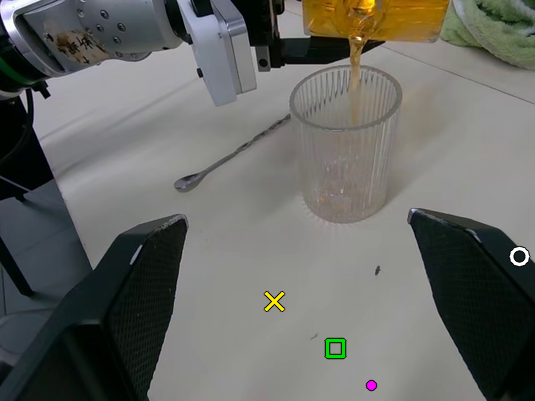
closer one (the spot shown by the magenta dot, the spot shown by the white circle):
spot shown by the white circle
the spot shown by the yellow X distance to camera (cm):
22.6
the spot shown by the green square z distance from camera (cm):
20.1
